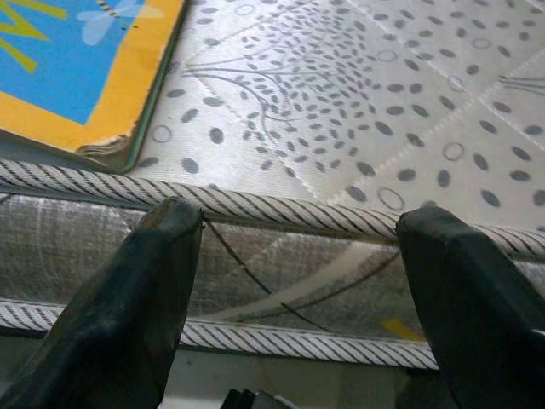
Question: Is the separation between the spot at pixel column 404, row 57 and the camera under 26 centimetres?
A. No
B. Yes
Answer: B

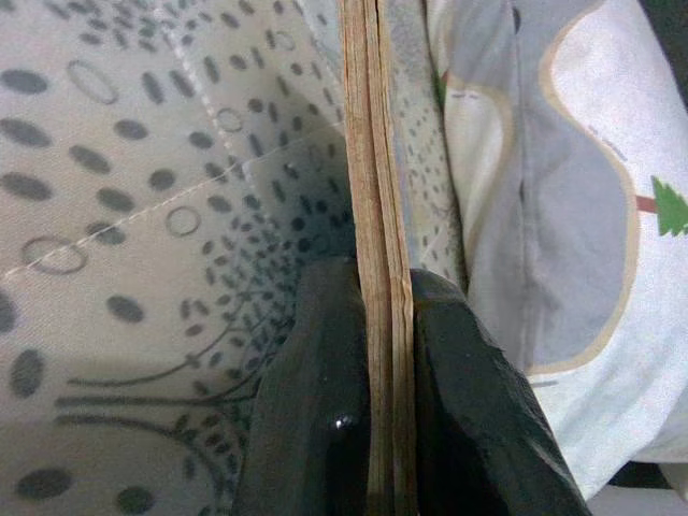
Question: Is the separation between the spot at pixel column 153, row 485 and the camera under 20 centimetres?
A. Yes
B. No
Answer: A

